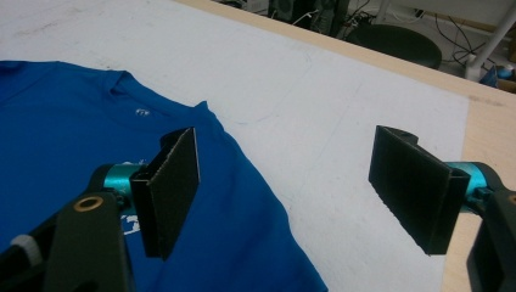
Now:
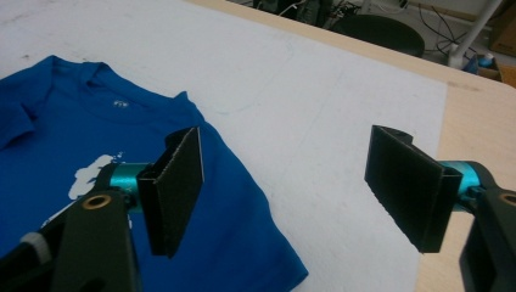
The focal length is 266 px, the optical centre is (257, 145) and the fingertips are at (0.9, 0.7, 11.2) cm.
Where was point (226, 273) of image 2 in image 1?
[244, 286]
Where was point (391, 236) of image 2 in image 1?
[412, 254]
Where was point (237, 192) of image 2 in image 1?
[256, 204]
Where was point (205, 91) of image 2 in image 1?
[224, 101]
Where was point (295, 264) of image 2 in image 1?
[314, 280]
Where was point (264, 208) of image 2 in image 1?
[283, 221]
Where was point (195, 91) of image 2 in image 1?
[214, 101]
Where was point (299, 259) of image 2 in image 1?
[319, 275]
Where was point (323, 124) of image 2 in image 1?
[341, 137]
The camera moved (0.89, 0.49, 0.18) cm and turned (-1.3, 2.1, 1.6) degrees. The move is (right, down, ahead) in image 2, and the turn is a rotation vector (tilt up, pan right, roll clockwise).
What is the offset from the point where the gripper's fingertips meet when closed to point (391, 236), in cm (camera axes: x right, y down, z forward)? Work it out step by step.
Match in image 1: (412, 254)
Lens distortion: small
Without the rotation = (412, 254) rotated by (1.3, -2.1, -1.6) degrees = (401, 241)
Shift in x = 401 - 391 = 10 px
Pixels from centre = 401 - 257 = 144 px
Depth = (focal length * move right - pixels from centre * move ahead) / shift = (266 * 0.89 - 144 * 0.18) / 10 = (236.74 - 25.92) / 10 = 210.82 / 10 = 21.1 cm
Right of the camera = (x - centre x) * depth / focal length = (391 - 257) * 21.1 / 266 = 10.6 cm
Down from the camera = (y - centre y) * depth / focal length = (236 - 145) * 21.1 / 266 = 7.2 cm
Offset = (right, down, depth) - fingertips = (10.6, 7.2, 21.1) - (0.9, 0.7, 11.2) = (9.7, 6.5, 9.9) cm
Would the fingertips close on that exact spot? no
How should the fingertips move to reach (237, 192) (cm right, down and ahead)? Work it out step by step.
Match in image 1: (256, 204)
Lens distortion: small
Without the rotation = (256, 204) rotated by (1.3, -2.1, -1.6) degrees = (248, 198)
Shift in x = 248 - 237 = 11 px
Pixels from centre = 248 - 257 = -9 px
Depth = (focal length * move right - pixels from centre * move ahead) / shift = (266 * 0.89 - (-9) * 0.18) / 11 = (236.74 - (-1.62)) / 11 = 238.36 / 11 = 21.7 cm
Right of the camera = (x - centre x) * depth / focal length = (237 - 257) * 21.7 / 266 = -1.6 cm
Down from the camera = (y - centre y) * depth / focal length = (192 - 145) * 21.7 / 266 = 3.8 cm
Offset = (right, down, depth) - fingertips = (-1.6, 3.8, 21.7) - (0.9, 0.7, 11.2) = (-2.5, 3.1, 10.5) cm
Would the fingertips close on that exact spot? no
